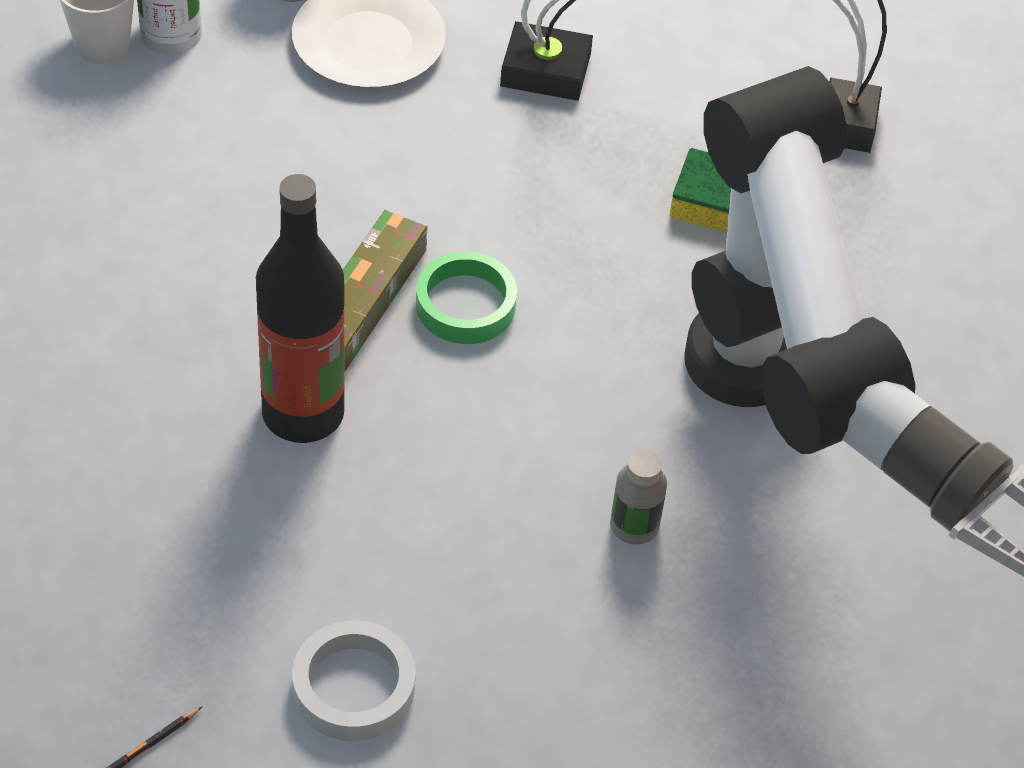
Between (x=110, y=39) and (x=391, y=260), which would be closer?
(x=391, y=260)

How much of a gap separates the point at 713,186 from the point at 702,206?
0.025 metres

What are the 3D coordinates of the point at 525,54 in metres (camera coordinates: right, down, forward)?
(0.014, -0.341, 2.406)

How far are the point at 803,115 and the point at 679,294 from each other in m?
0.346

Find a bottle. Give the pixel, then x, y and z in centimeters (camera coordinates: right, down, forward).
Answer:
(300, 323), at (-18.1, -5.2, 198.6)

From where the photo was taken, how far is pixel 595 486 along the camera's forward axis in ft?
6.917

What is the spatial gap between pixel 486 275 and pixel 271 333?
307mm

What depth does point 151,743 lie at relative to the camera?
75.35 inches

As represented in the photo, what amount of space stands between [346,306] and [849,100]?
1.912 feet

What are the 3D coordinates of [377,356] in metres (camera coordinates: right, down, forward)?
(-0.127, -0.026, 2.187)

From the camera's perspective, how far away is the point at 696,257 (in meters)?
2.287

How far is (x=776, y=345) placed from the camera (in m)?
2.151

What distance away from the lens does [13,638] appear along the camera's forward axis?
1.976 m

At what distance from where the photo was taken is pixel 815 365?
5.960ft

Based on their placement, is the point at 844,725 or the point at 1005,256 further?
the point at 1005,256

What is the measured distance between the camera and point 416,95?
7.885 feet

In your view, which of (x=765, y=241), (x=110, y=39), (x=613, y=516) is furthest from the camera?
(x=110, y=39)

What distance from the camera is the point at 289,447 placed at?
6.943 ft
